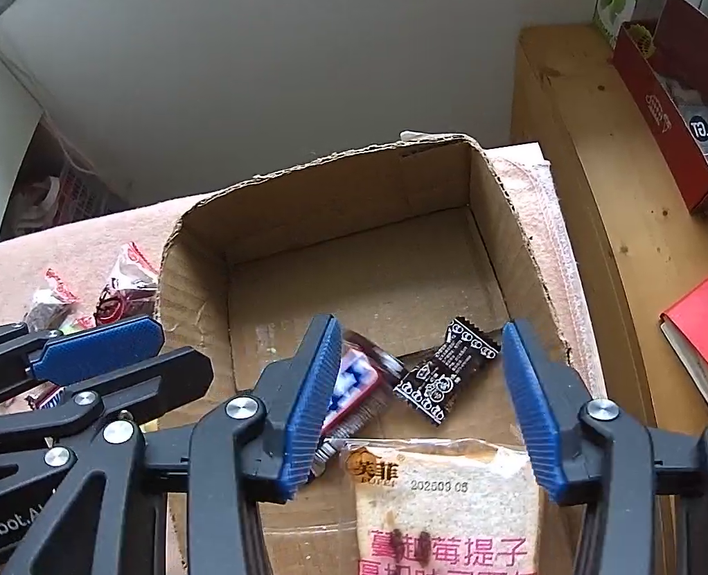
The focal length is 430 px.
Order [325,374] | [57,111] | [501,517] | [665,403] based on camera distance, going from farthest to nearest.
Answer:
[57,111] → [665,403] → [501,517] → [325,374]

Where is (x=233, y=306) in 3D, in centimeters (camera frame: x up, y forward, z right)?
(-1.3, 25.3, -7.3)

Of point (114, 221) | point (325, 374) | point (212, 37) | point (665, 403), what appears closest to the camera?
point (325, 374)

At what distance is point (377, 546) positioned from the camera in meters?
0.161

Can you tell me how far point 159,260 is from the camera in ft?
0.949

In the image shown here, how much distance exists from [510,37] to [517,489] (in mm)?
735

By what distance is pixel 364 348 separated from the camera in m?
0.213

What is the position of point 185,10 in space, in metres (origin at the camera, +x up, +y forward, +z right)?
(0.419, 0.537, -0.289)

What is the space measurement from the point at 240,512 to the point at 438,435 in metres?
0.156

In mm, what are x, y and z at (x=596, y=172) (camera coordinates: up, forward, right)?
(147, 487, 320)

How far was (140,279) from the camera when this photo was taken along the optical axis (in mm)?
261

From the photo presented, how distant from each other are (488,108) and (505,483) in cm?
82.2

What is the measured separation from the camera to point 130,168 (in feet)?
2.970

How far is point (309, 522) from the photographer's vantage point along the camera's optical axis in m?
0.202

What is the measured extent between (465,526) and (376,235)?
0.164m

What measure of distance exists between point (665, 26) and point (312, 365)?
0.613m

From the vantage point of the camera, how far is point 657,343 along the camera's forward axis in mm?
401

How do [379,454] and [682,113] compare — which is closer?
[379,454]

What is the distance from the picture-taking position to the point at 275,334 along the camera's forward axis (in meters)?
0.241

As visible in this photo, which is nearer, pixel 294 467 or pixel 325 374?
pixel 294 467

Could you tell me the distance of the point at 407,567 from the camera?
15.4 cm

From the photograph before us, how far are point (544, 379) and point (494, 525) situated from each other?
0.302 ft

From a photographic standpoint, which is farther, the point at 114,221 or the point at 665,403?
the point at 665,403
